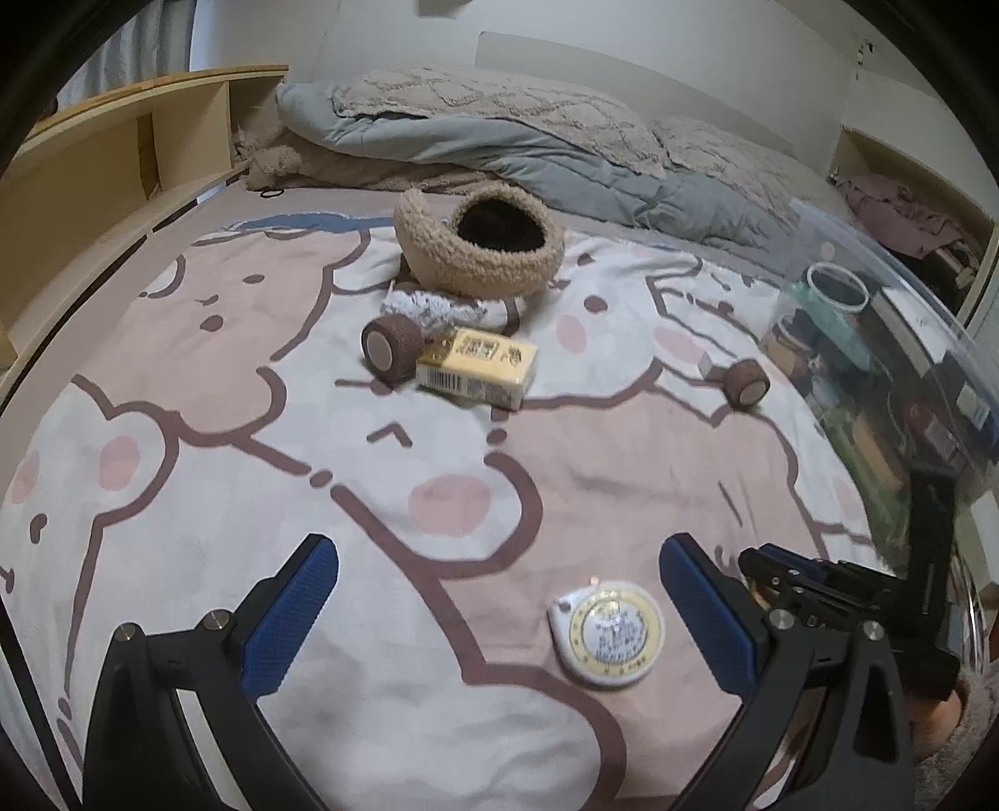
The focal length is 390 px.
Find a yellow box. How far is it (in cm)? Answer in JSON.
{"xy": [478, 369], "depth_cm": 24.4}
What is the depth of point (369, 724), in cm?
11.8
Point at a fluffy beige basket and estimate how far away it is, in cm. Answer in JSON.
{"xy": [481, 250], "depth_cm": 26.5}
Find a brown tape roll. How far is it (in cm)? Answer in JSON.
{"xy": [391, 347], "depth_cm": 24.9}
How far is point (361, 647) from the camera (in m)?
0.14
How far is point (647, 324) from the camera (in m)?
0.35
